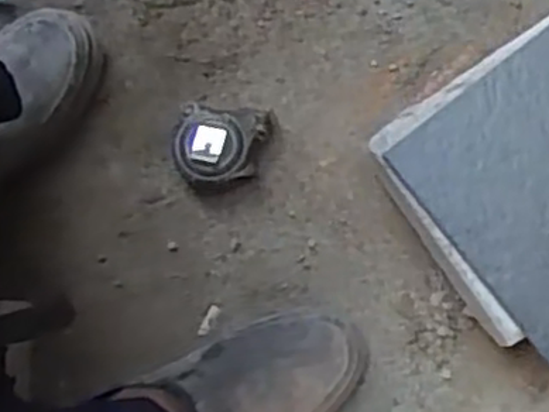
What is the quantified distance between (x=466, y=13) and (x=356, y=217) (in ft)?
0.72

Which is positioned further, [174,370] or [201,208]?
[201,208]

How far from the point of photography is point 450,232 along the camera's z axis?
2.339ft

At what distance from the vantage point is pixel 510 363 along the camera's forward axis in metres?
0.78

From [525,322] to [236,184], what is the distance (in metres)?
0.28

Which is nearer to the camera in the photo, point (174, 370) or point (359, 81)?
point (174, 370)

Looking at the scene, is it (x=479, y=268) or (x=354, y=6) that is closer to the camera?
(x=479, y=268)

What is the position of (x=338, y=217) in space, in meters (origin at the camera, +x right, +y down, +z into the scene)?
(0.057, 0.011, 0.808)

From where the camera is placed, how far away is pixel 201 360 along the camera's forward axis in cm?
74.1

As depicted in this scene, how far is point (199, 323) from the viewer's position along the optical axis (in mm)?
802

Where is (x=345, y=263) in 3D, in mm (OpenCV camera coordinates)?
(62, 50, 802)

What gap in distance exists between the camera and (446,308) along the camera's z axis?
0.79 m

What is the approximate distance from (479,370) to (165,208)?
310mm

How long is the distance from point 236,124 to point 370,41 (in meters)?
0.15

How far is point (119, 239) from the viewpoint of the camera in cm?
82.7

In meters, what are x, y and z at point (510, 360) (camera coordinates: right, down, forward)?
(0.203, 0.134, 0.777)

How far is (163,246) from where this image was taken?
822 mm

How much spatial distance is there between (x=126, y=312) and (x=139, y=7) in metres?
0.28

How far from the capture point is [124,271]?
82.1cm

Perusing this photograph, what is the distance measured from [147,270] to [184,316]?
0.05 meters

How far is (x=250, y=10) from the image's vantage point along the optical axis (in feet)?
2.77
